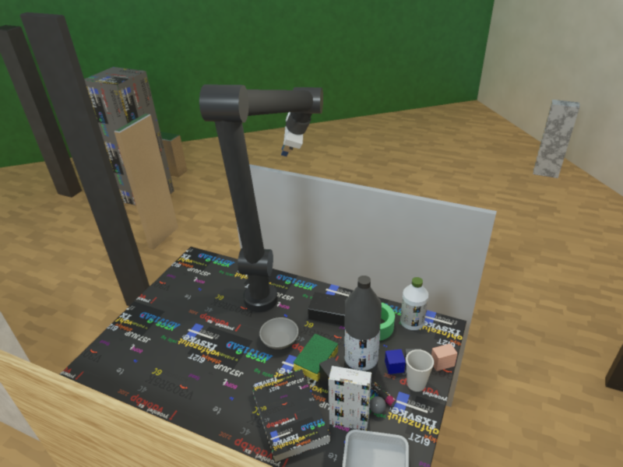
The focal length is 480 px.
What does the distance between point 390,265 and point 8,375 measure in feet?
4.081

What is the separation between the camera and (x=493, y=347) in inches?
94.47

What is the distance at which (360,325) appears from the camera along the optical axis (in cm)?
113.3

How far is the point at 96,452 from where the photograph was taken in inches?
45.46

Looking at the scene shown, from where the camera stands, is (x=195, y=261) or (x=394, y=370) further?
(x=195, y=261)

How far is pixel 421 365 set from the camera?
1.229m

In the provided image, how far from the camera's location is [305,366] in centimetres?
125.2

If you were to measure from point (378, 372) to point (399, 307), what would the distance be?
0.254m

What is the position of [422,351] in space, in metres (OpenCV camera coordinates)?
(0.278, 0.296, 1.207)

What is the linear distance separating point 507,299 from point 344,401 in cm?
187.4

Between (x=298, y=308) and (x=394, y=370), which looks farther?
(x=298, y=308)

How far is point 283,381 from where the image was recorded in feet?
4.011

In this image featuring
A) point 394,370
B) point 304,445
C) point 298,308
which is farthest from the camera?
point 298,308

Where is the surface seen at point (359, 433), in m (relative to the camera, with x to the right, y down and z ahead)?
(0.110, 0.457, 1.102)

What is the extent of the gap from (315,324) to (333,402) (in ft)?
1.118

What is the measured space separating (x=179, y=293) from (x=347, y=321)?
2.110ft

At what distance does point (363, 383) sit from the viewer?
3.419ft

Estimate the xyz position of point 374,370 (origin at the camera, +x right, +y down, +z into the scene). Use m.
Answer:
(0.165, 0.356, 1.255)

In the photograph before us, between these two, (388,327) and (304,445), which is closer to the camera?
(304,445)

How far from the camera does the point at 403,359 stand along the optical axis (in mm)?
1251

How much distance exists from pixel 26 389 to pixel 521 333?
7.234 feet

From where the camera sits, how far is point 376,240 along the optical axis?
1782mm

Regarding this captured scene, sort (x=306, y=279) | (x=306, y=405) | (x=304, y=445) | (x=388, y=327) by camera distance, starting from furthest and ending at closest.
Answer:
1. (x=306, y=279)
2. (x=388, y=327)
3. (x=306, y=405)
4. (x=304, y=445)
